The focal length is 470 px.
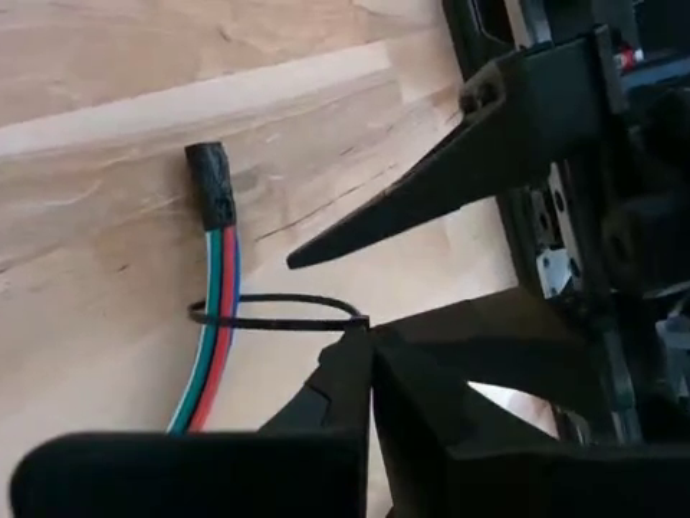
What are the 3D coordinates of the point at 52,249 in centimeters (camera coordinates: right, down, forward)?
(-10.4, -0.3, 16.0)

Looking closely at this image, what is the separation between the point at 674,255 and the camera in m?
0.112

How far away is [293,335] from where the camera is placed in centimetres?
24.1

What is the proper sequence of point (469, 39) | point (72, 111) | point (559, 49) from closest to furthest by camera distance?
point (559, 49) < point (72, 111) < point (469, 39)

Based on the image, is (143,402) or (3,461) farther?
(143,402)

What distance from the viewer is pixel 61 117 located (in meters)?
0.165

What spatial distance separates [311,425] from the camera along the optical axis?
6.1 cm

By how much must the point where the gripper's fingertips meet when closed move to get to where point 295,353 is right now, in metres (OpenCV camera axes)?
(-0.032, 0.029, 0.131)

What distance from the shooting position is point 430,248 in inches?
13.37

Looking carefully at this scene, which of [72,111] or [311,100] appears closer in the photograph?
[72,111]

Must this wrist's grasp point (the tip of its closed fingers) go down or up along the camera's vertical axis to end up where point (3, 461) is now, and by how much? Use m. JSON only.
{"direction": "down", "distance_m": 0.046}

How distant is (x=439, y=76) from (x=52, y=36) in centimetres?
27.6

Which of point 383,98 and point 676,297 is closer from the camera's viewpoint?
point 676,297

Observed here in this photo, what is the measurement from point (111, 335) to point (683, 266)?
0.596 feet

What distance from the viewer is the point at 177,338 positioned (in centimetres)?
19.3

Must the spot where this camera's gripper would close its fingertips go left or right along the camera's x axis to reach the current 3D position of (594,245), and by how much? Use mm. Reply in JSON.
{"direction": "right", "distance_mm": 63}

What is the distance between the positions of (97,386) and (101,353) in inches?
0.48

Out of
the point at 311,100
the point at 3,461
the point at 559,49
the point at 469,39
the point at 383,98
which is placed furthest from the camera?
the point at 469,39

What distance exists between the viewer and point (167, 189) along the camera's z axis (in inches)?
7.63

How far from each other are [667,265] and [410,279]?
209 mm

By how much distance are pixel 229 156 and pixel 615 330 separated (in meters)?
0.171

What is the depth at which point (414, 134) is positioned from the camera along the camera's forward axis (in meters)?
0.335

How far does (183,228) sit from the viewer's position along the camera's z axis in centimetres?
19.8

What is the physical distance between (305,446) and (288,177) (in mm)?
218

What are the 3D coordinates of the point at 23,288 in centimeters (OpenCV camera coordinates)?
(-11.0, 1.0, 15.3)

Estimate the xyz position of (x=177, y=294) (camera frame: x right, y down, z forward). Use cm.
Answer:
(-7.1, 1.5, 19.4)

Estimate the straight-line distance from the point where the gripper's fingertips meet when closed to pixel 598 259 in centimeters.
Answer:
7.1
